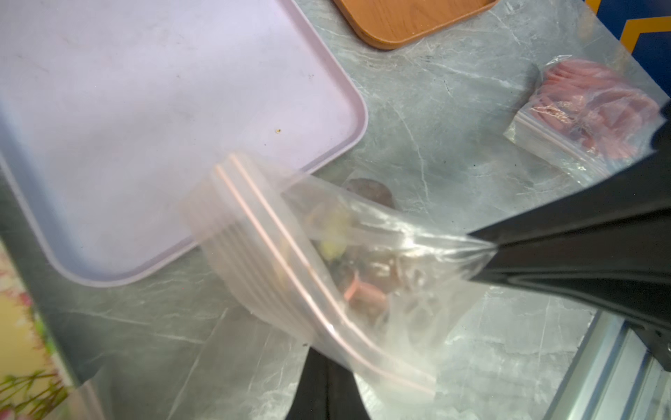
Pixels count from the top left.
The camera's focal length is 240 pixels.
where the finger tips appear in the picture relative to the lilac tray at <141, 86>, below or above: Below
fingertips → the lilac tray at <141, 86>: 20.0 cm
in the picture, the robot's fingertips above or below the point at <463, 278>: Below
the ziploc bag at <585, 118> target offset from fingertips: Right 24.1 cm / up 5.7 cm / forward 16.7 cm
